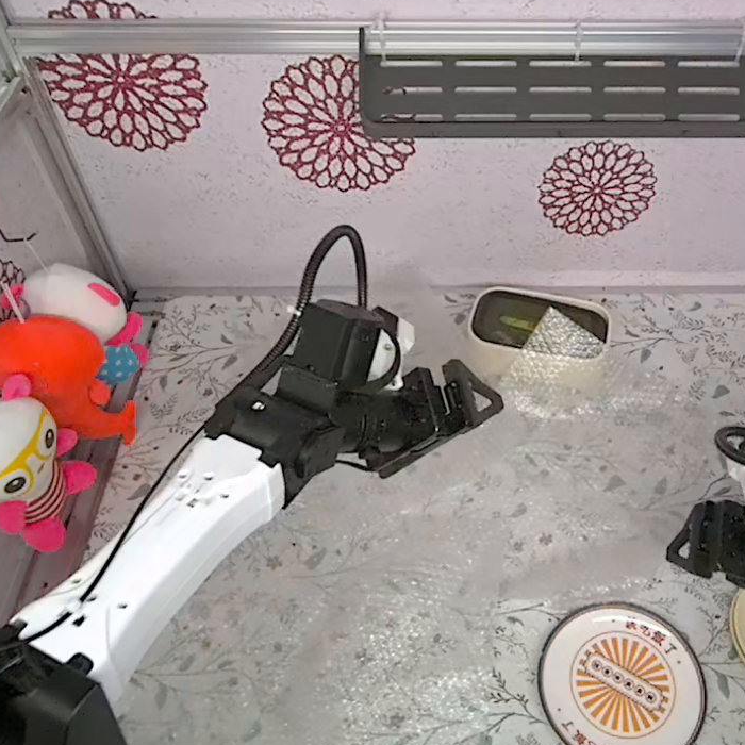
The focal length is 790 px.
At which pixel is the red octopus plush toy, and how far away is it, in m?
(22, 346), 0.908 m
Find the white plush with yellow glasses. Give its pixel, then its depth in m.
(5, 454), 0.801 m
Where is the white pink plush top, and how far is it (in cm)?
(62, 290), 95.9 cm
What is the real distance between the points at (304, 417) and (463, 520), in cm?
45.0
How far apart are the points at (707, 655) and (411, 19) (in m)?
0.808
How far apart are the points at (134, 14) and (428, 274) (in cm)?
53.8
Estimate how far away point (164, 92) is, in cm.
102.0
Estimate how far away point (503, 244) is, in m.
1.220
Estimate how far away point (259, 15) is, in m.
0.938
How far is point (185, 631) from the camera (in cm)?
89.5
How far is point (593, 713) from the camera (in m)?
0.837
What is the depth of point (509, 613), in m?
0.915
